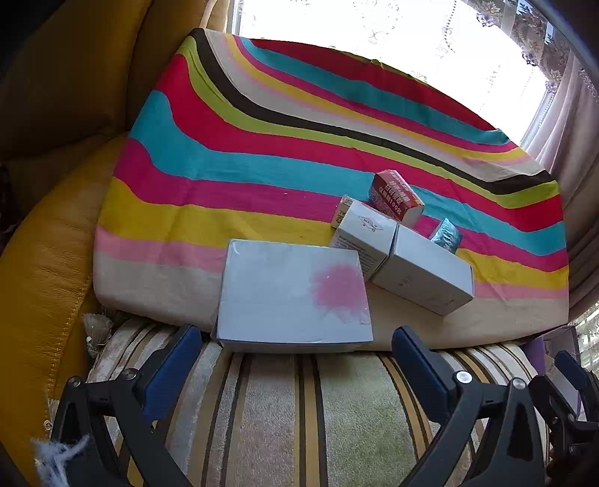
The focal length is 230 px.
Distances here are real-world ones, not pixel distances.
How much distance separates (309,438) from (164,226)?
197 mm

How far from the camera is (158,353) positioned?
0.076 meters

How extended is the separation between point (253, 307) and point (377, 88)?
1.958ft

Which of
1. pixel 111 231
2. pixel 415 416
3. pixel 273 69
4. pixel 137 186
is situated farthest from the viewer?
pixel 273 69

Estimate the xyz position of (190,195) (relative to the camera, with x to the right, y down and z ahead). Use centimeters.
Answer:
(-10.5, -6.3, 20.9)

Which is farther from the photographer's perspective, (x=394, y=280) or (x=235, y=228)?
(x=235, y=228)

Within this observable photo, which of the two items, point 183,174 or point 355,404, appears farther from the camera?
point 183,174

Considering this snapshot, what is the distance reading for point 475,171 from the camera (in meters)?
0.425

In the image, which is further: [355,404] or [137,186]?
[137,186]

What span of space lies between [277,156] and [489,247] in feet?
1.084

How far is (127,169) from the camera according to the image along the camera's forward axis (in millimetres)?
165

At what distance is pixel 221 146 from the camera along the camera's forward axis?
265 millimetres

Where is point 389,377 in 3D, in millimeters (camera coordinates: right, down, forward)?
(65, 82, 136)

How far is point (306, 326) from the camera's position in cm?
12.1

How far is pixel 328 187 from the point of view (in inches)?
9.79

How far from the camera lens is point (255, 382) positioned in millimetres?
120

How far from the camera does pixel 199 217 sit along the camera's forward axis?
19.6cm

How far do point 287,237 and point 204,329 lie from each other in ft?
0.334

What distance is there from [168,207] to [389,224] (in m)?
0.199

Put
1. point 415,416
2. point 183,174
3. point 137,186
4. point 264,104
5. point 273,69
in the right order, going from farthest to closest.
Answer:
point 273,69 > point 264,104 > point 183,174 > point 137,186 > point 415,416

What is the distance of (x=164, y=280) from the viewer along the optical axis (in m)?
0.156

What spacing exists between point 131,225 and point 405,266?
0.236m

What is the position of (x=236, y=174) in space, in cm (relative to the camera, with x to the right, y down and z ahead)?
(-6.5, -9.3, 23.7)
